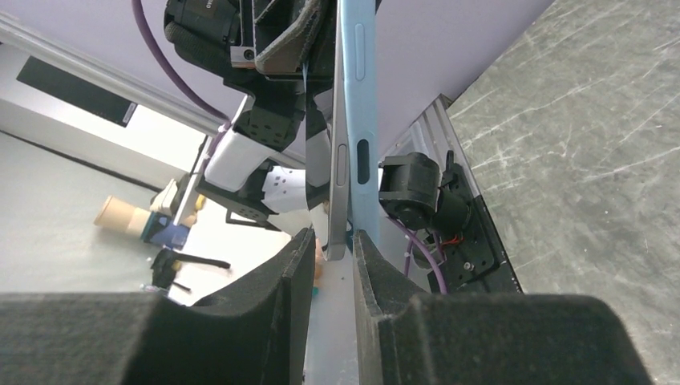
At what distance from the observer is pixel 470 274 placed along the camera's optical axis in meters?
0.463

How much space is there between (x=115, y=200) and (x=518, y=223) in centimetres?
292.7

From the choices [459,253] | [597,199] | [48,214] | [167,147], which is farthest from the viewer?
[167,147]

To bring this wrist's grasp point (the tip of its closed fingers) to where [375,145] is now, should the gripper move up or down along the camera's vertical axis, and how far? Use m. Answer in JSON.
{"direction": "up", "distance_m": 0.036}

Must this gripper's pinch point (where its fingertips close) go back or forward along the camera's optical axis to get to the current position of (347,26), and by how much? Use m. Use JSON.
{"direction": "back", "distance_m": 0.036}

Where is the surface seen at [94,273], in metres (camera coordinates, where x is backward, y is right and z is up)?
(-2.393, -1.752, -0.577)

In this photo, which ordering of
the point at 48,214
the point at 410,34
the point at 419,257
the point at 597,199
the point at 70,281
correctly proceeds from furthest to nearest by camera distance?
the point at 48,214 > the point at 70,281 > the point at 410,34 > the point at 419,257 > the point at 597,199

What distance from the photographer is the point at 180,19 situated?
0.800 ft

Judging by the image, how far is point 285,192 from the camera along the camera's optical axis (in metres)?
0.519

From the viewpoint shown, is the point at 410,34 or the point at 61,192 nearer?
the point at 410,34

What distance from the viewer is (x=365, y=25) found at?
0.376ft

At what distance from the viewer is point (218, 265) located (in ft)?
8.680

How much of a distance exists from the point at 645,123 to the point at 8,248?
3.130 m

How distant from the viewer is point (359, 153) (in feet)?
0.438

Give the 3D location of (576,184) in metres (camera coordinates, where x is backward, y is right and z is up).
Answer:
(-0.394, 0.263, 0.007)

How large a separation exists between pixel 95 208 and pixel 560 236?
3.188 m

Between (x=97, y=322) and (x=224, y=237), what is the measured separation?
2.997m

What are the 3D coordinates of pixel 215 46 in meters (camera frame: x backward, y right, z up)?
(-0.259, -0.098, 0.108)

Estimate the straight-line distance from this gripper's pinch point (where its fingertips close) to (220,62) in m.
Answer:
0.195

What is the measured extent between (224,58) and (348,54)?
18.7cm

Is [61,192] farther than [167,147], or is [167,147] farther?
[167,147]

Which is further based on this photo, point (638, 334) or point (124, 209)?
point (124, 209)

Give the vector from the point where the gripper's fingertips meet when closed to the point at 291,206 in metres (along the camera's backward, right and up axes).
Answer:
(-0.380, -0.077, -0.005)

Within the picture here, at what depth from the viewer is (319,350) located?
71.2cm

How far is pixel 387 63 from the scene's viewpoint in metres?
0.655

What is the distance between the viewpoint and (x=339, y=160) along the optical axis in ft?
0.455

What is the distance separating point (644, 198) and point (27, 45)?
895 mm
